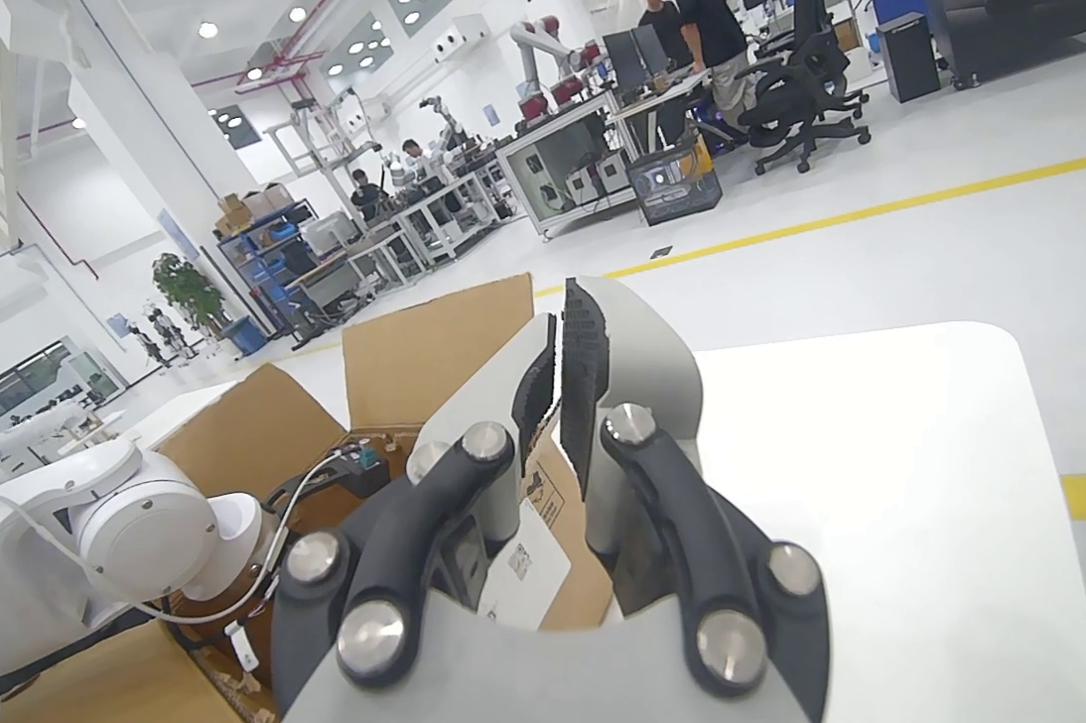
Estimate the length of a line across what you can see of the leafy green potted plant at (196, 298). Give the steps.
Actual size: about 85.4 cm
Opposite edges: (156, 260), (225, 326)
Apparent size = sqrt((225 - 156)^2 + (326 - 260)^2) = 95 px
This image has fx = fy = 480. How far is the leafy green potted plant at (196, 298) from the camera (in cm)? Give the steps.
Depth = focal length * actual size / apparent size = 480 * 85.4 / 95 = 431.5 cm
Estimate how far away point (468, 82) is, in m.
5.790
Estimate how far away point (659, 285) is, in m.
2.357
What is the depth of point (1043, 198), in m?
1.459
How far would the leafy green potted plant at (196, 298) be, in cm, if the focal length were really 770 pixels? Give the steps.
Depth = focal length * actual size / apparent size = 770 * 85.4 / 95 = 692.2 cm
